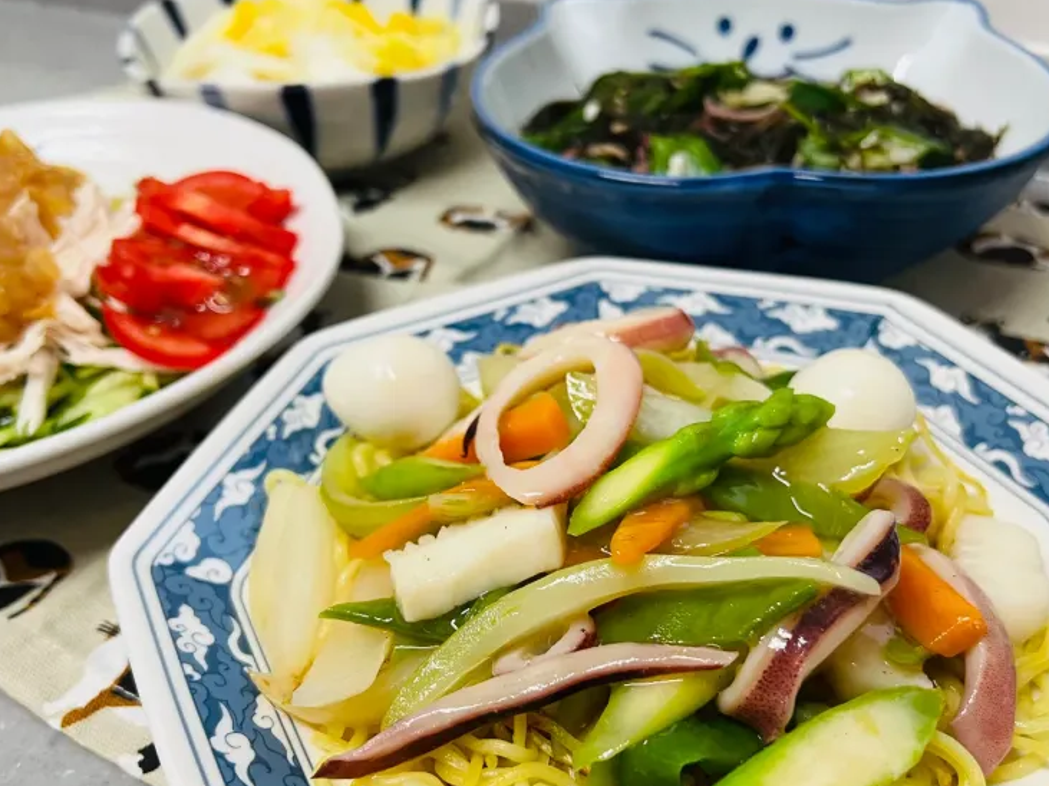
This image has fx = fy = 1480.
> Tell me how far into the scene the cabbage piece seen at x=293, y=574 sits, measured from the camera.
31.6 centimetres
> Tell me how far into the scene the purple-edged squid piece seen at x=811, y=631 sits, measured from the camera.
27.7 centimetres
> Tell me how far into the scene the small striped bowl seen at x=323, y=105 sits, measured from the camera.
47.6 centimetres
